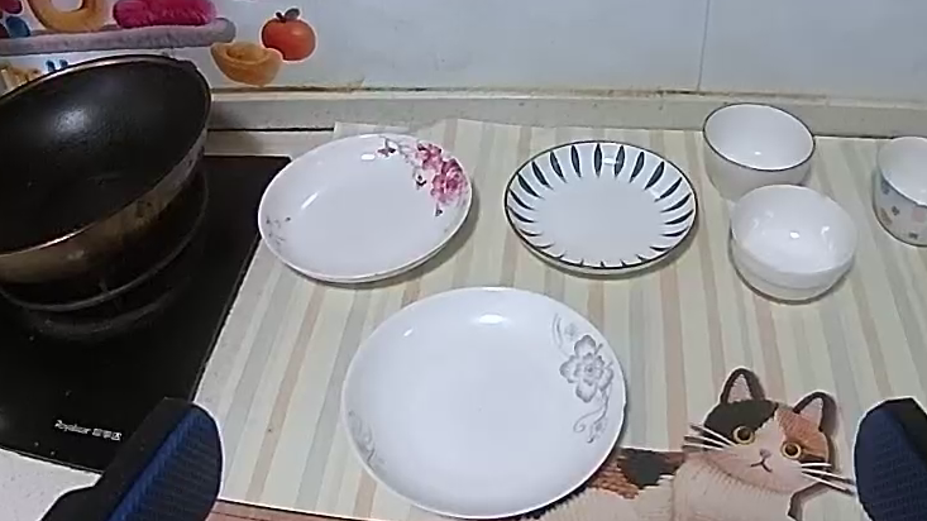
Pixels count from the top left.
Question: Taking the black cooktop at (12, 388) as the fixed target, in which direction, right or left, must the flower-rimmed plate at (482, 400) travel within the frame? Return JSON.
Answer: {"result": "left"}

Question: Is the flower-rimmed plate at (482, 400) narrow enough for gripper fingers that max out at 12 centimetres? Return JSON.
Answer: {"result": false}

